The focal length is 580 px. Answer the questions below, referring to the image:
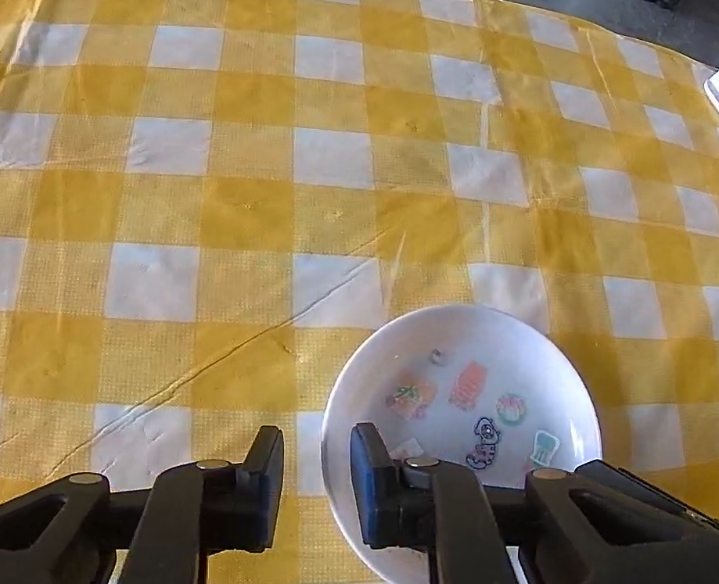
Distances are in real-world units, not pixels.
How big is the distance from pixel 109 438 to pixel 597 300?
0.627 feet

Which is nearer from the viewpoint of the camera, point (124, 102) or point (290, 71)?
point (124, 102)

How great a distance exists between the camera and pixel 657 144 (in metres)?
0.28

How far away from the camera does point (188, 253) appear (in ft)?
0.64

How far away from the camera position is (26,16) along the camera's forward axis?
21.9 cm

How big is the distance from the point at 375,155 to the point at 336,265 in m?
0.05

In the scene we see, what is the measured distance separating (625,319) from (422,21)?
17.2 centimetres

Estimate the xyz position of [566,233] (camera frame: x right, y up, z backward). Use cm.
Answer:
(8.8, 2.5, -23.7)

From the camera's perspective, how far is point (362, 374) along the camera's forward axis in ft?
0.59

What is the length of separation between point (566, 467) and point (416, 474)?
0.11m

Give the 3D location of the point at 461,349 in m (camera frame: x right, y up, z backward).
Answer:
(0.035, -0.020, -0.198)

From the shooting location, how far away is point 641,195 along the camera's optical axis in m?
0.26

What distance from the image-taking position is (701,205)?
271mm

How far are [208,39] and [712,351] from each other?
0.880 feet

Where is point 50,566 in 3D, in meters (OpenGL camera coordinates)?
(-0.039, -0.035, -0.061)

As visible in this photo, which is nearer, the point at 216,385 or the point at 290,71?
the point at 216,385

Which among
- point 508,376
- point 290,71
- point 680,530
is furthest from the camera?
point 290,71

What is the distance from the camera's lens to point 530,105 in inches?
10.39

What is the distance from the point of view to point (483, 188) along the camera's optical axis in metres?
0.23

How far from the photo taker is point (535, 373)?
0.649ft

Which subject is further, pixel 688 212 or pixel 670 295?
pixel 688 212

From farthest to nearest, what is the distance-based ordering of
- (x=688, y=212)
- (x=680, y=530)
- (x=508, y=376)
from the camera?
(x=688, y=212)
(x=508, y=376)
(x=680, y=530)

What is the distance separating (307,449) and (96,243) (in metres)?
0.10
